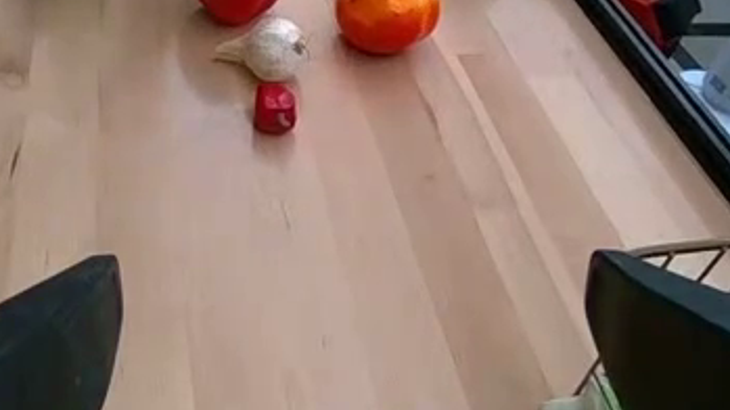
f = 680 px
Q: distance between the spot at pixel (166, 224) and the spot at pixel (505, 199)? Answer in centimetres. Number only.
22.3
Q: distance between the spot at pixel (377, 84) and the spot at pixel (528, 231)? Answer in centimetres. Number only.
15.9
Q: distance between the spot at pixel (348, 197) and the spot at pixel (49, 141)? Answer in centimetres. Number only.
19.8
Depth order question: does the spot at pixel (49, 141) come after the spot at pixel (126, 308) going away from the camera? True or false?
true
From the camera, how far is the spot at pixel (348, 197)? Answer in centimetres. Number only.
44.5
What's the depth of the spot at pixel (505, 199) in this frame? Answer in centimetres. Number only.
47.2
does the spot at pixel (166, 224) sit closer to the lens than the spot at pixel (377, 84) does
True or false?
true
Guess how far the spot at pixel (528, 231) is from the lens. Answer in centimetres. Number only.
45.8
